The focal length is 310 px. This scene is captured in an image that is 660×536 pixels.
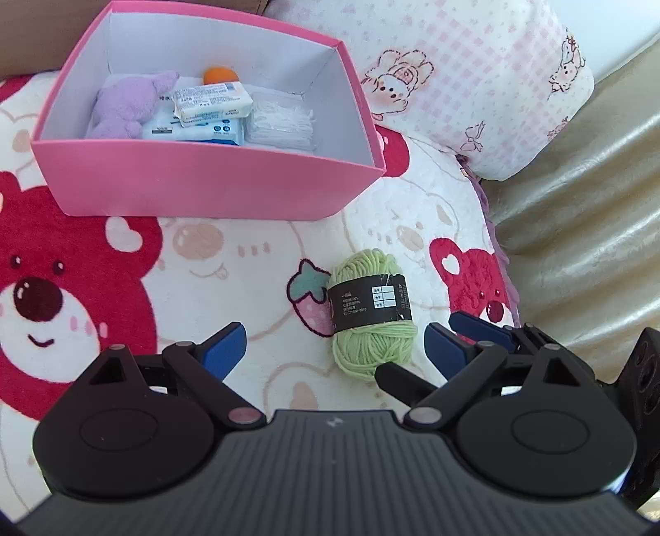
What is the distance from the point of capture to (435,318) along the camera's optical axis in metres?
0.368

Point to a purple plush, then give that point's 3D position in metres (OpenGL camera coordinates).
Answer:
(127, 103), at (-0.194, 0.143, -0.218)

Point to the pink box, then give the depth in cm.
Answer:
(206,181), 21.7 cm

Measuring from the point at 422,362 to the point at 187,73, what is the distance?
451mm

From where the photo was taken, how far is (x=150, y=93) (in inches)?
9.06

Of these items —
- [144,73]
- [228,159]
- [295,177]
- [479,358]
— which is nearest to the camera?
[479,358]

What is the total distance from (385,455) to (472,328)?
0.633 ft

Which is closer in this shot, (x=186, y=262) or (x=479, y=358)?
(x=479, y=358)

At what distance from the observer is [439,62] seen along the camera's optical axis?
369 millimetres

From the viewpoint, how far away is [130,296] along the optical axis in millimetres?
217

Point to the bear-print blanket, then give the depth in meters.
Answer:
(231, 264), 0.276 meters

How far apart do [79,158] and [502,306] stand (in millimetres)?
561

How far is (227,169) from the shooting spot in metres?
0.208

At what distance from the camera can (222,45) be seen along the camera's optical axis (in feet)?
0.917

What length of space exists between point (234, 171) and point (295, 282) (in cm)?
12.9

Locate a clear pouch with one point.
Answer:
(283, 123)

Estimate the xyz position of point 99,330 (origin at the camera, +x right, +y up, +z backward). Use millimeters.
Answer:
(-189, -62, -191)

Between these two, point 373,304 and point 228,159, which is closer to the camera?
point 228,159

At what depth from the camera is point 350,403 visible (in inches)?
10.82

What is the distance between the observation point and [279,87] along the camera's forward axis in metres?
0.369

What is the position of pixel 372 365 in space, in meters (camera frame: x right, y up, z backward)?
(0.033, -0.093, -0.244)
